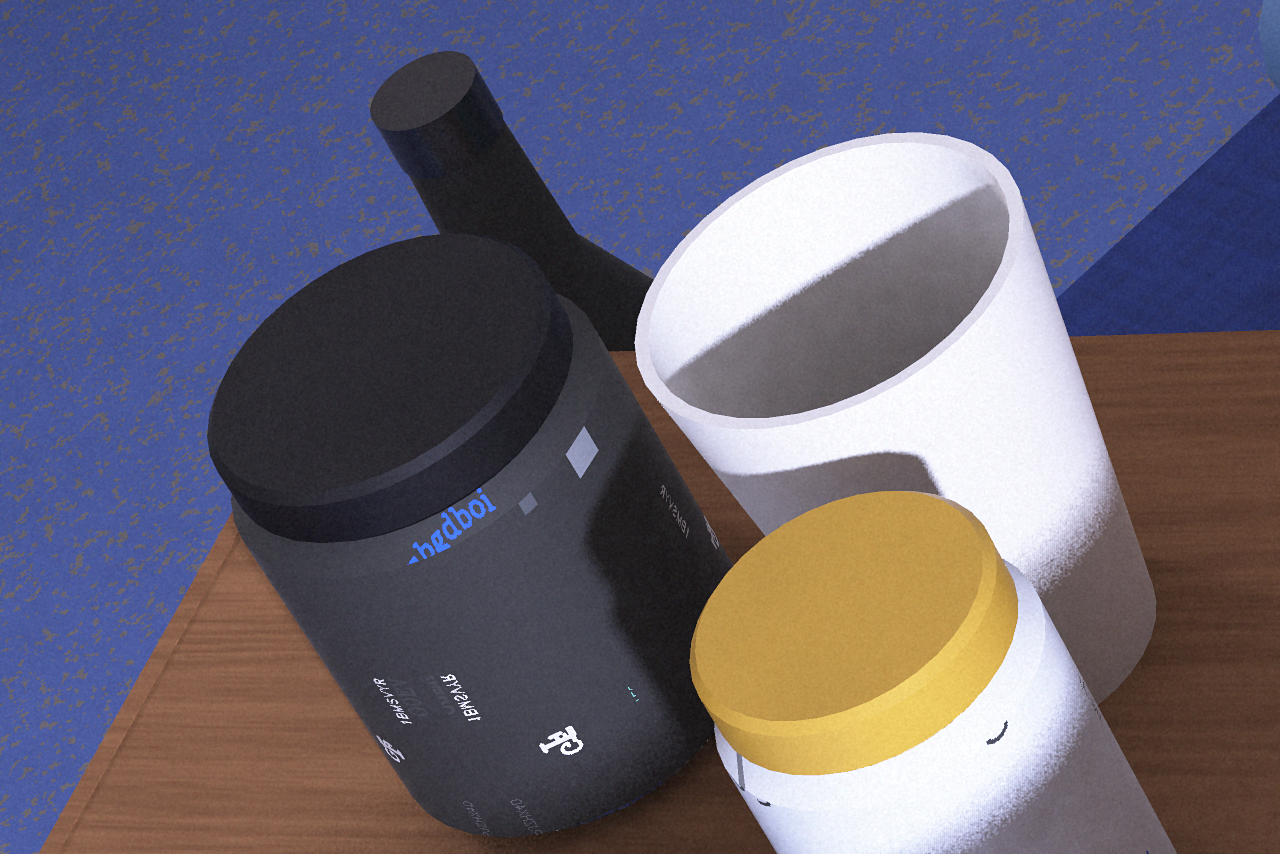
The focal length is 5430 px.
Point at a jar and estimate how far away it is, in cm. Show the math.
Pixel: (474, 532)
Opposite edges: (323, 275), (638, 799)
Span in the image = √((638 − 323)² + (799 − 275)²) = 611 px
Actual span ≈ 13.0 cm
Depth = focal length × actual span / span in the image = 5430 × 13.0 / 611 = 115.5 cm
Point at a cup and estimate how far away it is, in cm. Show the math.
Pixel: (860, 311)
Opposite edges: (738, 501), (1084, 384)
Span in the image = √((1084 − 738)² + (501 − 384)²) = 365 px
Actual span ≈ 7.4 cm
Depth = focal length × actual span / span in the image = 5430 × 7.4 / 365 = 110.1 cm
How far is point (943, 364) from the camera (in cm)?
105.6
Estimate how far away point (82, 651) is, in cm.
312.8
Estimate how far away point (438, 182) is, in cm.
140.0
